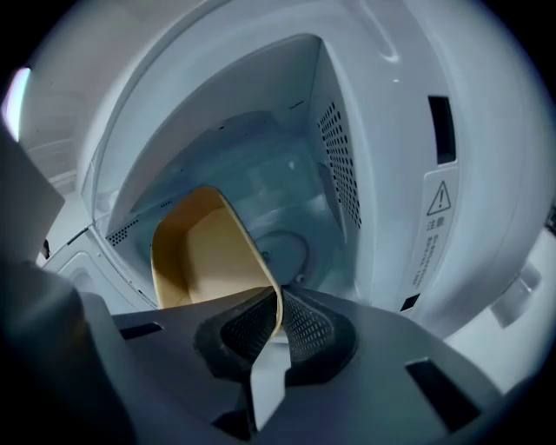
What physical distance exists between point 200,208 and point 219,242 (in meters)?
0.053

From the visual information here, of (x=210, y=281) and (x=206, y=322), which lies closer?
(x=206, y=322)

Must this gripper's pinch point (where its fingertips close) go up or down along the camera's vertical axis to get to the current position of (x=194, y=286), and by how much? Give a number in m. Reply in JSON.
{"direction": "down", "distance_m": 0.026}

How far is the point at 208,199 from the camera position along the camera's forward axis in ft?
0.487

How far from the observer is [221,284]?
0.431 ft

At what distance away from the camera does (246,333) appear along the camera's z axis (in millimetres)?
64

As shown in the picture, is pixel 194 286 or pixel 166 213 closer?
pixel 194 286

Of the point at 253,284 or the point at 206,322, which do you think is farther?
the point at 253,284

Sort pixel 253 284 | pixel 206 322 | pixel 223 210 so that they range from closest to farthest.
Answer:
pixel 206 322
pixel 253 284
pixel 223 210

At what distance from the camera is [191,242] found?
0.151 metres

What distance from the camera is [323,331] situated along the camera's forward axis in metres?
0.053

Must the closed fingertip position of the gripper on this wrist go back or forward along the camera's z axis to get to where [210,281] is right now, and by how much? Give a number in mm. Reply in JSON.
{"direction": "forward", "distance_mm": 27}

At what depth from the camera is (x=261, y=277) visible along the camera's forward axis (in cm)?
12.8

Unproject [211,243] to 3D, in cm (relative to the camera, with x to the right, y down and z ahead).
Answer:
(-8.0, 2.6, 14.4)

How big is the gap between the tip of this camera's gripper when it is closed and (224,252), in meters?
0.065

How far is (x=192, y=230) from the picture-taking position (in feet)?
0.512

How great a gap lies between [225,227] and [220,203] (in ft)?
0.099

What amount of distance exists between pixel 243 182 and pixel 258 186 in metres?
0.038

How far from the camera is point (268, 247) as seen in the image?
0.267m

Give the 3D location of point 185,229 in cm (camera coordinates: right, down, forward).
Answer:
(-12.7, 1.1, 15.7)

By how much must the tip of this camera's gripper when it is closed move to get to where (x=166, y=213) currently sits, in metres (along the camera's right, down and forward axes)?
(-0.220, -0.070, 0.110)

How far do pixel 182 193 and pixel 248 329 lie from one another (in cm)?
28.3

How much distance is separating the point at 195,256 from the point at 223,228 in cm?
5.4

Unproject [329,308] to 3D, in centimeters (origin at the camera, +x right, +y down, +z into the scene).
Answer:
(2.9, 4.9, 6.4)

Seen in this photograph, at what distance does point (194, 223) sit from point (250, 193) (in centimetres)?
18.7

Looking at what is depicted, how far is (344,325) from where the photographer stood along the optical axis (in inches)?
1.91

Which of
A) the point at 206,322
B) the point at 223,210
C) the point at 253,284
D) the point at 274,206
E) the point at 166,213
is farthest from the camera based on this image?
the point at 274,206
